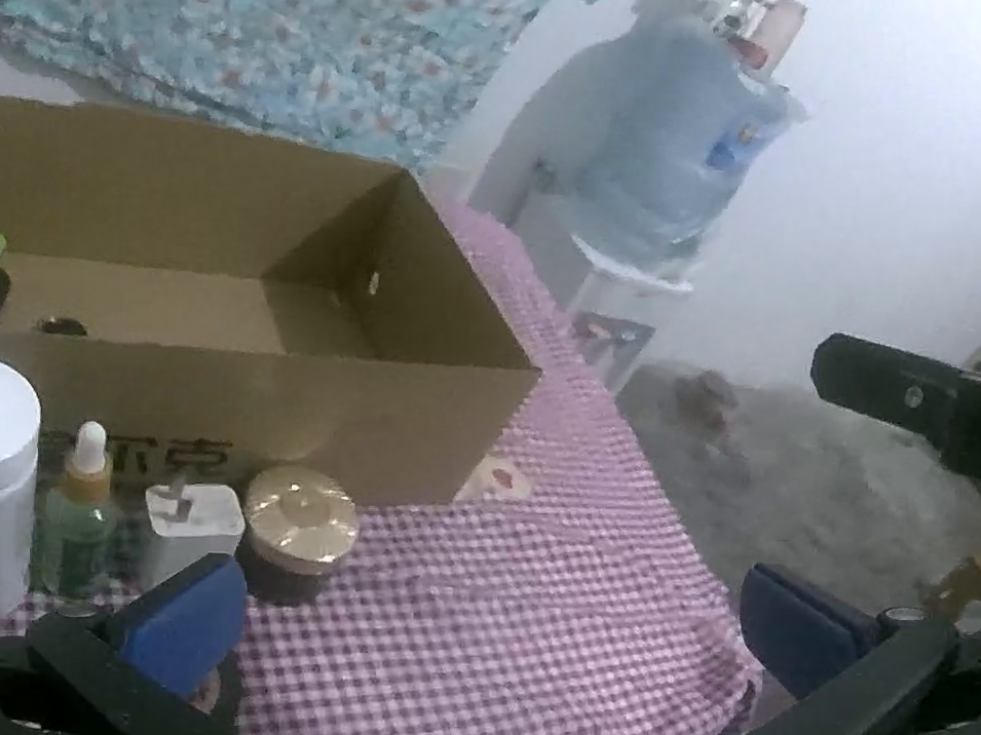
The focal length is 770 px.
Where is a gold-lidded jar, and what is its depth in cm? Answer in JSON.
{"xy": [298, 531], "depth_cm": 32.1}
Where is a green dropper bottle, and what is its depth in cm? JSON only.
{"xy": [82, 520], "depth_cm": 25.2}
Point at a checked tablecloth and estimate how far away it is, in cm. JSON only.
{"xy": [512, 613], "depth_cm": 39.6}
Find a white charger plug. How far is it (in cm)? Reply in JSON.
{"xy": [190, 526], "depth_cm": 28.9}
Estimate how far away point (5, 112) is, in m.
0.35
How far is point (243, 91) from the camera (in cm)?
100.1
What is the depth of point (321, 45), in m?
1.00
